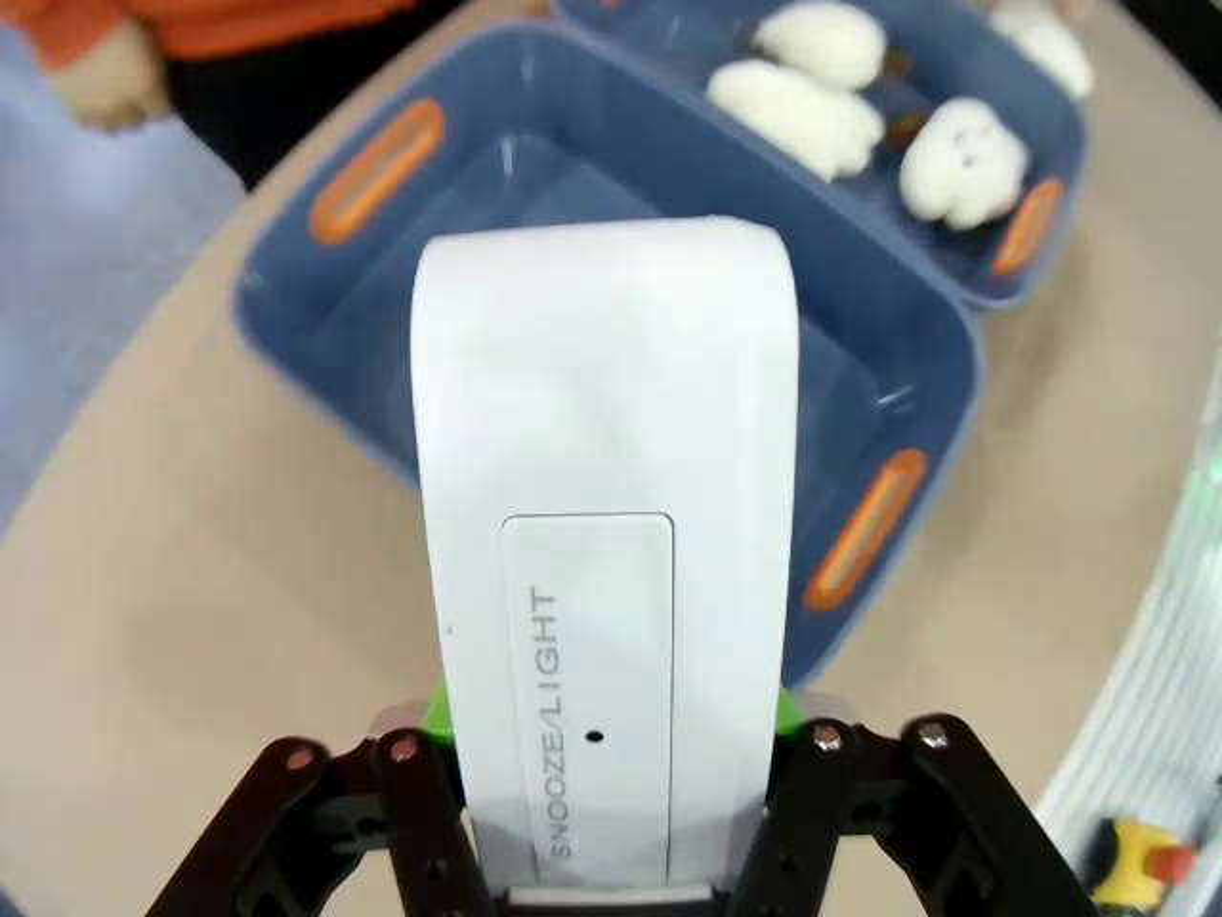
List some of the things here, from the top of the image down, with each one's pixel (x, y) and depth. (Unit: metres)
1. white plush toy: [1033, 27], 0.389 m
2. white plush toy: [835, 42], 0.323 m
3. blue plastic bin: [949, 48], 0.340 m
4. blue plastic bin: [524, 123], 0.346 m
5. white plush toy: [833, 132], 0.331 m
6. white plush toy: [965, 169], 0.327 m

